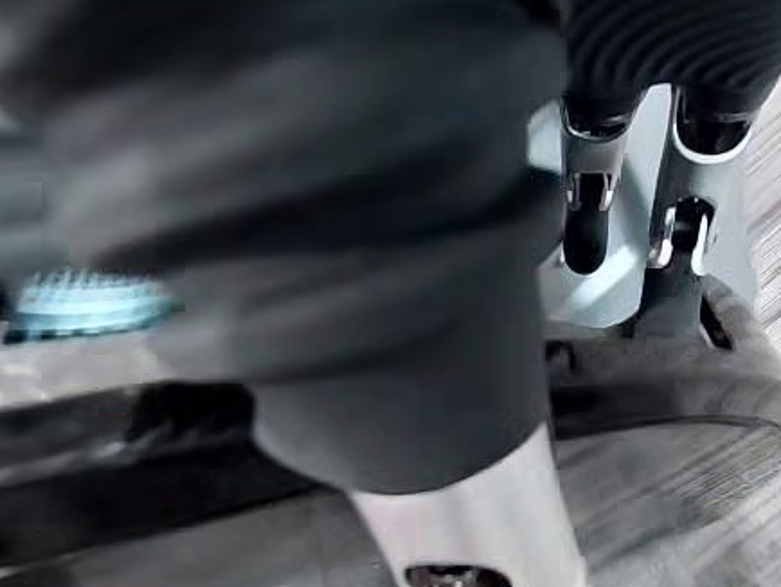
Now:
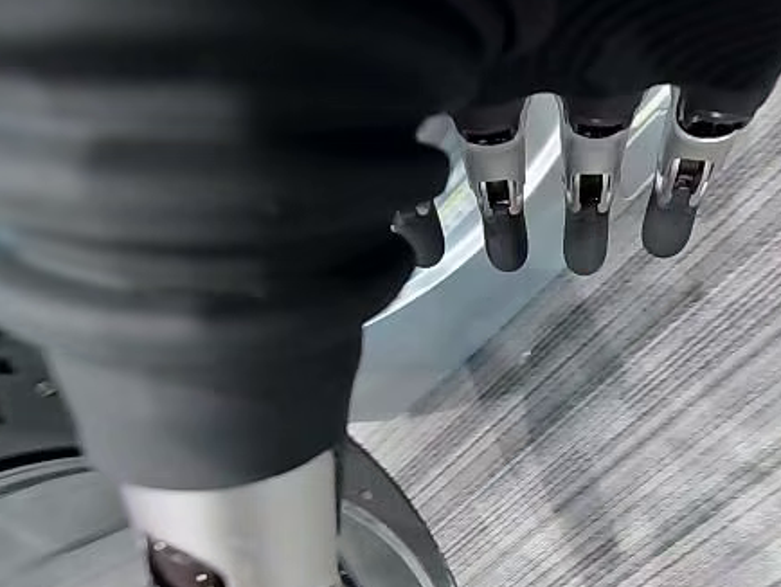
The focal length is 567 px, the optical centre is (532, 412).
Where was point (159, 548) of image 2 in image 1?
on the gripper
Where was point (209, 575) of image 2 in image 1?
on the gripper
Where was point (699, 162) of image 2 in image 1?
on the gripper
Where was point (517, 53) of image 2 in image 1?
on the gripper
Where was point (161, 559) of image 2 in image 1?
on the gripper
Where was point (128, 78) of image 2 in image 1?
on the gripper
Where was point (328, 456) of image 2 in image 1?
on the gripper
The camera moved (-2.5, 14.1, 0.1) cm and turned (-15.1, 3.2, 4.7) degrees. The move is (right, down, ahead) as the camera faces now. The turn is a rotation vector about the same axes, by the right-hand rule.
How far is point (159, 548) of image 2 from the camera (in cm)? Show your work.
Match in image 1: it moves with the camera, so can't triangulate
Depth by eye ≈ 7.5 cm
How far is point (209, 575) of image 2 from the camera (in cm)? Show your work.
Match in image 1: it moves with the camera, so can't triangulate
Depth by eye ≈ 7.7 cm
